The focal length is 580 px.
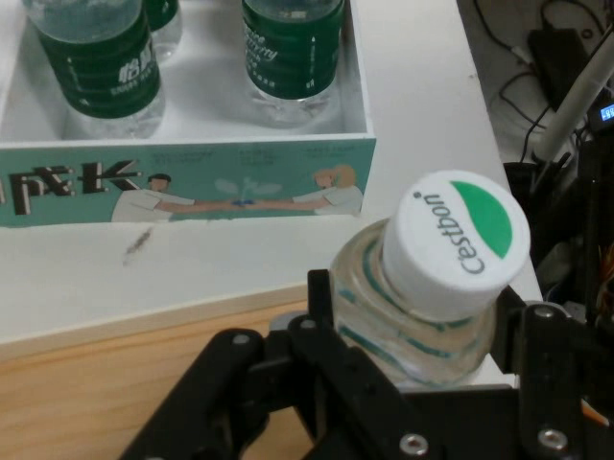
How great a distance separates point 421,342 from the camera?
0.157 meters

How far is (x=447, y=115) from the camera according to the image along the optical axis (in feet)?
1.363

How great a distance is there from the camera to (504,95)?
114.9 cm

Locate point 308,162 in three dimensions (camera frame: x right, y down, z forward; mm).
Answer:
(0, -37, 319)

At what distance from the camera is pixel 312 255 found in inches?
14.07

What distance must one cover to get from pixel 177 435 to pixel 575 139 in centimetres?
102.2

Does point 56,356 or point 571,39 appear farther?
point 571,39

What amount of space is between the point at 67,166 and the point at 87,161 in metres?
0.012

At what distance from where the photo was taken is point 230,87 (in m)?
0.414

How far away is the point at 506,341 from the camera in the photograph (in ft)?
0.542

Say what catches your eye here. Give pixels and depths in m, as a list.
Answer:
- box (191, 177): 0.324 m

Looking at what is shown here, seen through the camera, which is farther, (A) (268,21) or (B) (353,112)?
(B) (353,112)

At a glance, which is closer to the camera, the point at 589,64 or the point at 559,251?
the point at 559,251

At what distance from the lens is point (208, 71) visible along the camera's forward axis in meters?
0.420

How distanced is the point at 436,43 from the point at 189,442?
0.408m

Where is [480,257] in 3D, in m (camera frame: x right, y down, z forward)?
(0.040, 0.007, 0.135)

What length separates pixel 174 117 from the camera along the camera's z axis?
39.8cm

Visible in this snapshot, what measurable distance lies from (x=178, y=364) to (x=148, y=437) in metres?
0.217
